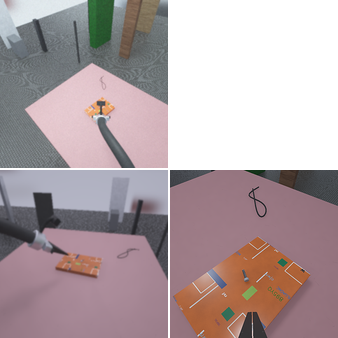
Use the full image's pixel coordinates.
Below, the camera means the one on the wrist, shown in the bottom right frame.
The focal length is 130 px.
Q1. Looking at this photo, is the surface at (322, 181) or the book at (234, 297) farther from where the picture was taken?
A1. the surface at (322, 181)

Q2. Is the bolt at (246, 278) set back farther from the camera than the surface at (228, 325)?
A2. yes

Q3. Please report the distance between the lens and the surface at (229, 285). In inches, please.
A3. 10.0 in

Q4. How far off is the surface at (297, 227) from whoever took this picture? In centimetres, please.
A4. 39.2 cm

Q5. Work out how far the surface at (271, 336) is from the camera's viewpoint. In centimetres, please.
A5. 22.2 cm

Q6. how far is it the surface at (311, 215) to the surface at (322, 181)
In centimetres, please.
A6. 241.7 cm

